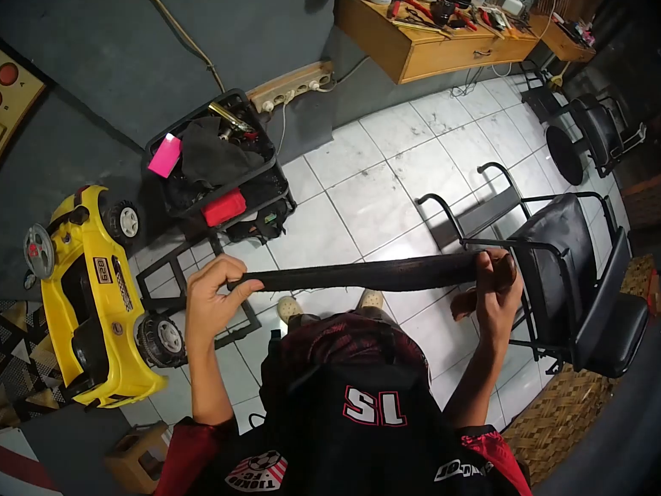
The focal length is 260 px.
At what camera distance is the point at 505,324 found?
0.256m

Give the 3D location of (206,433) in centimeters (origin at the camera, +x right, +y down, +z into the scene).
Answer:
(-16.0, 24.7, 25.3)

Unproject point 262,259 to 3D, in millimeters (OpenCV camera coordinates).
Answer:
(-350, 61, 1326)

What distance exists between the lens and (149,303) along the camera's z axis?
4.001 feet

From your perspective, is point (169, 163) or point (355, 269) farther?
point (169, 163)

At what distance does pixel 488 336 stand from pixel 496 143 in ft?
5.384

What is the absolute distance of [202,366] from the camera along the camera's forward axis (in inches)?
11.13

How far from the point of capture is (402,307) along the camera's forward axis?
121.6 cm

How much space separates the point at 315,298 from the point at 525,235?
975mm

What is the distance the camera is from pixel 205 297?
0.267 meters

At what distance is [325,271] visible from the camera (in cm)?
29.3

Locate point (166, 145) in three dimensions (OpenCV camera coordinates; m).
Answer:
(-0.476, -0.304, 0.614)

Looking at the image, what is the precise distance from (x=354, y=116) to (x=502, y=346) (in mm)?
1342

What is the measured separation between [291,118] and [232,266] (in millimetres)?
895

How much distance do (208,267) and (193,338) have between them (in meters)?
0.095

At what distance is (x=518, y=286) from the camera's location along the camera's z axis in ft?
0.825

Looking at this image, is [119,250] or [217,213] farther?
[217,213]

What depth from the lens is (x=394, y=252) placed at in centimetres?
128.3

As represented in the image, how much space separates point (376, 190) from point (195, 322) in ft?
3.915

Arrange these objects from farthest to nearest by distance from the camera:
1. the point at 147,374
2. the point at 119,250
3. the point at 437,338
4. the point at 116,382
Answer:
the point at 437,338, the point at 119,250, the point at 147,374, the point at 116,382

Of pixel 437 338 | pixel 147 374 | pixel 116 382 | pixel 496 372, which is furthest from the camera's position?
pixel 437 338

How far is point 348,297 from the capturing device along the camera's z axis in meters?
1.237

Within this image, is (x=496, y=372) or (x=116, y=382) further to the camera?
(x=116, y=382)
